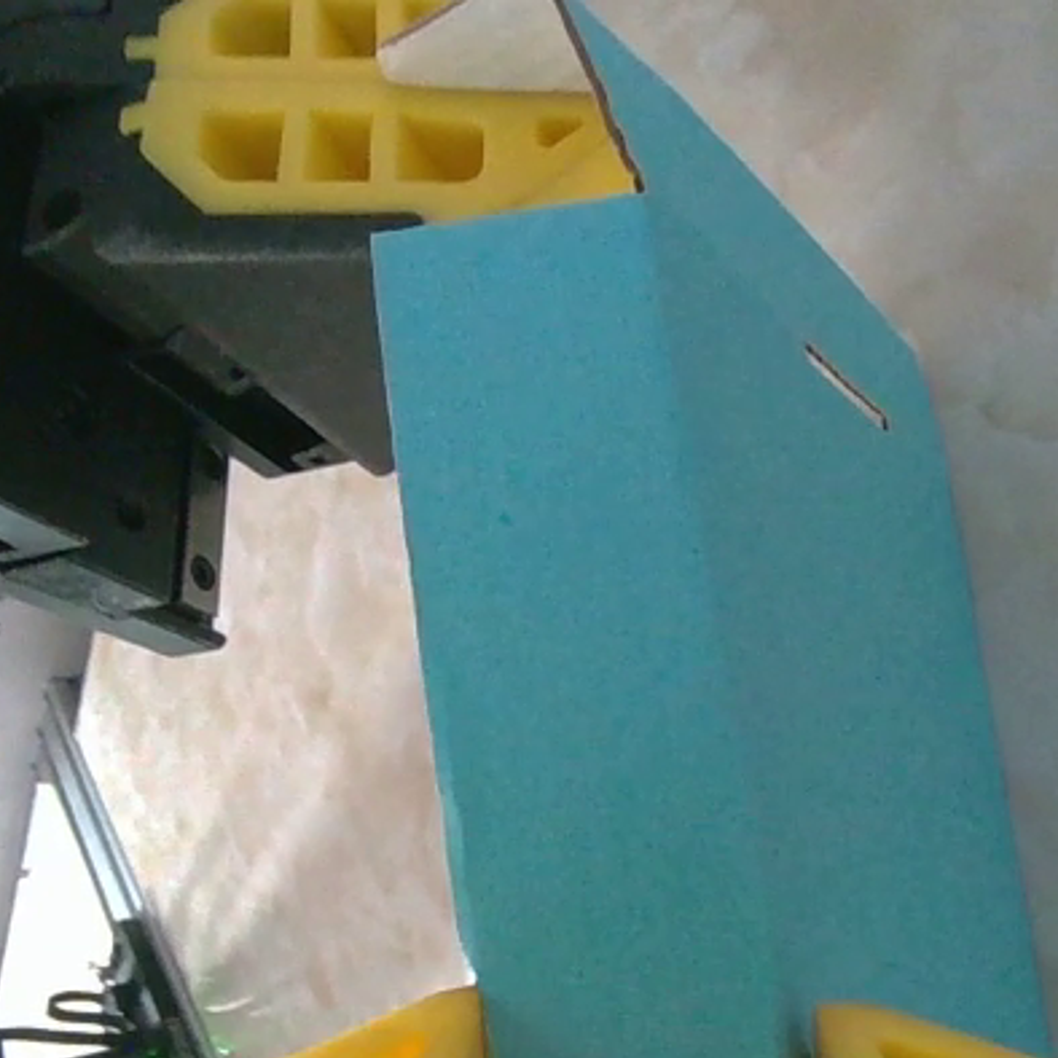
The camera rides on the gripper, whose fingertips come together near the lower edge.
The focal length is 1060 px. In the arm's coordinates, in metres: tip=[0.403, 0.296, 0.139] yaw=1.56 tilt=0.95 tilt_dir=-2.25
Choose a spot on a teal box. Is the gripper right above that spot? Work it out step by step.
Teal box: pixel (718, 766)
Going straight down, the gripper lands at: (657, 1054)
Offset right in the picture ≈ 0.010 m
Offset up in the picture ≈ 0.026 m
Picture right, in the arm's axes = (cos(yaw), sin(yaw)) = (cos(1.56), sin(1.56)) = (0.011, 1.000)
Picture up, in the arm's axes = (-sin(yaw), cos(yaw)) = (-1.000, 0.011)
Move = offset right × picture right + offset up × picture up = 0.010 × (0.011, 1.000) + 0.026 × (-1.000, 0.011) = (-0.026, 0.010) m
Goal = tip + move = (0.403, 0.296) + (-0.026, 0.010) = (0.377, 0.306) m
Length of the move = √((-0.026)² + 0.010²) = 0.028 m
Lined up (within 0.02 m)? 0.028 ≥ 0.02, so no
